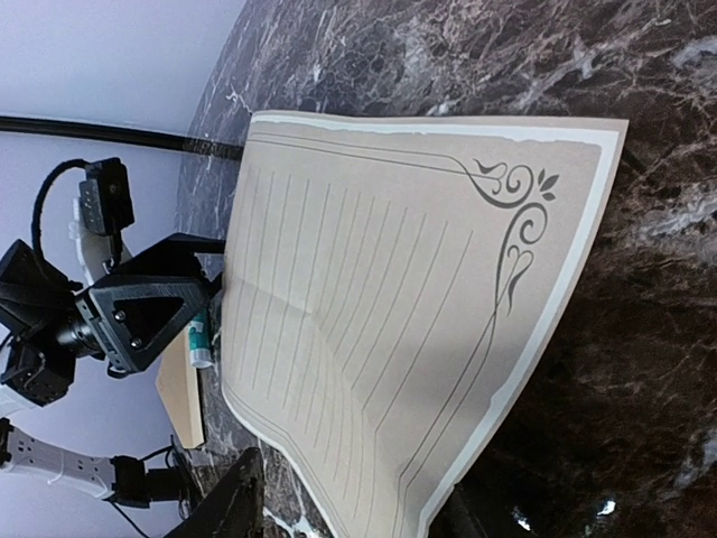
> Distance of the spot at (178,287) from the lens?
22.1 centimeters
> What's the depth of the spot at (452,54) in this frame?
11.7 centimeters
> Calculate the distance from the spot at (178,287) to the spot at (327,37).
17.8 centimeters
> How far does the camera sit from the spot at (316,206)?
18.8 centimeters
> Please tell me whether the spot at (327,37) or the spot at (341,500) is farther from the camera.
the spot at (327,37)
> distance camera the spot at (267,337)
22.5 centimeters
